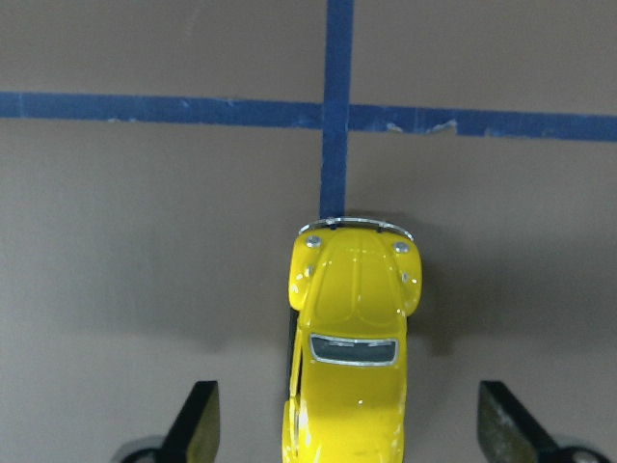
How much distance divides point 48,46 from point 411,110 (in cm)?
14.0

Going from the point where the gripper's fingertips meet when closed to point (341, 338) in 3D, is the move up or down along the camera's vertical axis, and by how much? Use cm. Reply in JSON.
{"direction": "up", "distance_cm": 2.3}

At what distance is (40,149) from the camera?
175 millimetres

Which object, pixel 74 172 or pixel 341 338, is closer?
pixel 341 338

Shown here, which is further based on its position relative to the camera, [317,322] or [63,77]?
[63,77]

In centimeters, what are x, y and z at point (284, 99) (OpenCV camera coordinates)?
(-1.1, -5.0, 17.0)

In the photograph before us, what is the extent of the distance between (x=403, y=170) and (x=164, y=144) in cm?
9.4

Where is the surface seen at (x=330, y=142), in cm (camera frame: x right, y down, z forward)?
(0.7, -3.4, 17.2)

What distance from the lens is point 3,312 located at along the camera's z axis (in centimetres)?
18.4

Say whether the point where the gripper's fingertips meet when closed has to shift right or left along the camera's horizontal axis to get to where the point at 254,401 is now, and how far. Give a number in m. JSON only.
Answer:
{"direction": "left", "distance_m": 0.036}

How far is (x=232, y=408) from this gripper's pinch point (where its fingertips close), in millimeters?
56

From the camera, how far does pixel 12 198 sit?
0.177 metres

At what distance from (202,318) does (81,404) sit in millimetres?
65

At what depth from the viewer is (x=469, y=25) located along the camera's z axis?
16.6cm

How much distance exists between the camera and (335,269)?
153 millimetres

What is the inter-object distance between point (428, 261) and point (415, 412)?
0.212 feet

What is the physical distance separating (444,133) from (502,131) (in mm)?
22

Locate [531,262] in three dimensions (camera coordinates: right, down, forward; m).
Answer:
(0.087, 0.013, 0.178)

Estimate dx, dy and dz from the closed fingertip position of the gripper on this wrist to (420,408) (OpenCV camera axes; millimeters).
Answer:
(33, 16, 27)

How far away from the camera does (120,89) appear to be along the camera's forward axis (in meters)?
0.171

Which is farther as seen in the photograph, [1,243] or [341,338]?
[1,243]

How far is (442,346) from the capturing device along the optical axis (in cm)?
18.3

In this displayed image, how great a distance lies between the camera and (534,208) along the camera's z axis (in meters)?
0.175

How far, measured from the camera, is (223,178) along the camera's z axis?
6.89 inches

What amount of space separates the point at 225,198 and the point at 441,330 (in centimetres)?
10.2
